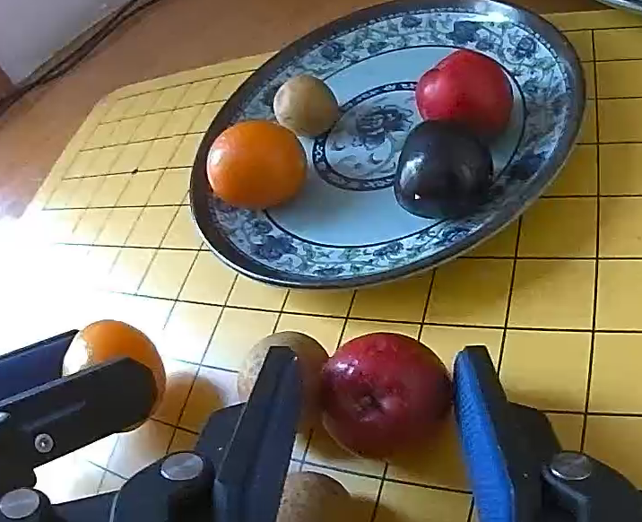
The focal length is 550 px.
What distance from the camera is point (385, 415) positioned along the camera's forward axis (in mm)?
113

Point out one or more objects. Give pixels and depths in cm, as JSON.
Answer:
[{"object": "blue patterned plate", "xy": [290, 246], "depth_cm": 18.1}, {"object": "red apple", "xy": [386, 394], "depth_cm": 11.4}, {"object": "loose orange", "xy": [110, 344], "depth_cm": 15.3}]

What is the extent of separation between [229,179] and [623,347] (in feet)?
0.425

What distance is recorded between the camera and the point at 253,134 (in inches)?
7.05

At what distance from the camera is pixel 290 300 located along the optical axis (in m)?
0.176

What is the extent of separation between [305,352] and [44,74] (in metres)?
0.464

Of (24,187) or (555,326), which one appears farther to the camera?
(24,187)

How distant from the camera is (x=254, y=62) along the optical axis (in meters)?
0.279

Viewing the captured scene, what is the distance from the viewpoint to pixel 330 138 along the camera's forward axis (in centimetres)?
20.6

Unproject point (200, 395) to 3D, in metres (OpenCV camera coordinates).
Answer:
(-0.039, 0.043, 0.170)

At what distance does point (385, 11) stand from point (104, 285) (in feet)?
0.564

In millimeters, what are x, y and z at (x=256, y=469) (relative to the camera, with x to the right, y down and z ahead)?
(-11, 33, 82)

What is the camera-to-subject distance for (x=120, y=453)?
169 millimetres

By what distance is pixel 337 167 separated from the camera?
0.643ft

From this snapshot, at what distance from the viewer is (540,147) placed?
156 mm

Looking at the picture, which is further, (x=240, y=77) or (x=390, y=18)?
(x=240, y=77)

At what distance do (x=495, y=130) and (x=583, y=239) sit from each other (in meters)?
0.043

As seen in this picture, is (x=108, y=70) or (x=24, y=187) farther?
(x=108, y=70)
